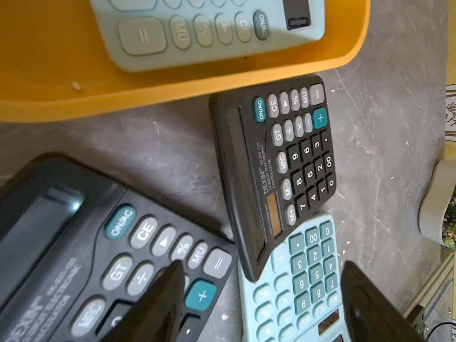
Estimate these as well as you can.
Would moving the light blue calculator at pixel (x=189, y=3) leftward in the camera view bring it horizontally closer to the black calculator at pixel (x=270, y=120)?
no

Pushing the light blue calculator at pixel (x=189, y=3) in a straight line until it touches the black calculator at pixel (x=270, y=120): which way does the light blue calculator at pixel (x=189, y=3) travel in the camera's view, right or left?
right

